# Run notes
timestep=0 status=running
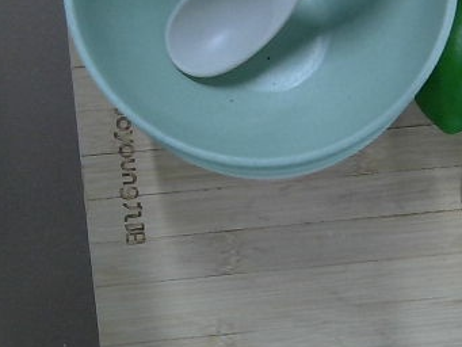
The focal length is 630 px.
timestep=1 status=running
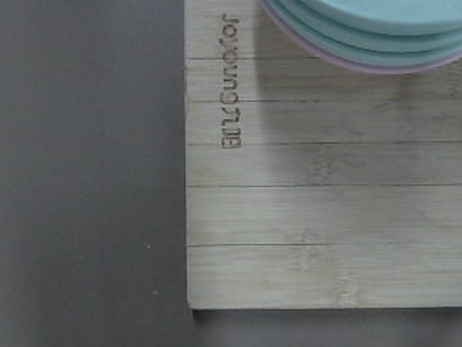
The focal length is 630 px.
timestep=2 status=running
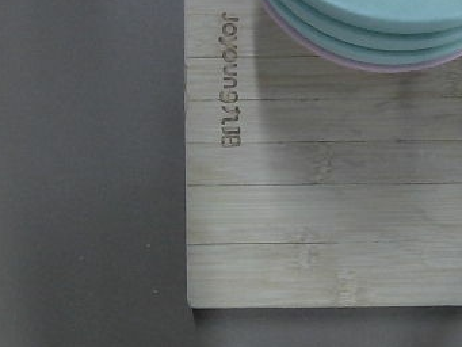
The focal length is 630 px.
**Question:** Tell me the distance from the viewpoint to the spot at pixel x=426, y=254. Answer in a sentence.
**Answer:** The distance from the camera to the spot at pixel x=426, y=254 is 12.5 inches.

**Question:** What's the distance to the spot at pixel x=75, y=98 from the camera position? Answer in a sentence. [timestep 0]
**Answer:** The spot at pixel x=75, y=98 lies at roughly 13.0 inches from the camera.

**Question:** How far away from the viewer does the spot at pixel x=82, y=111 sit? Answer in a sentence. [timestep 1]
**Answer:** The camera sees the spot at pixel x=82, y=111 at a depth of 14.0 inches.

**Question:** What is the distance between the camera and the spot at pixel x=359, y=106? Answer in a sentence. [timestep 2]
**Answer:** By my estimate, the spot at pixel x=359, y=106 is 12.7 inches from the camera.

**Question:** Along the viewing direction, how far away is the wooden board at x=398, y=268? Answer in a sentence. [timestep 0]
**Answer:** The scene depth at the wooden board at x=398, y=268 is 12.4 inches.

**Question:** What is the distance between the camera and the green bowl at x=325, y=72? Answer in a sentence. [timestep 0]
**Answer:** The range from the camera to the green bowl at x=325, y=72 is 10.2 inches.

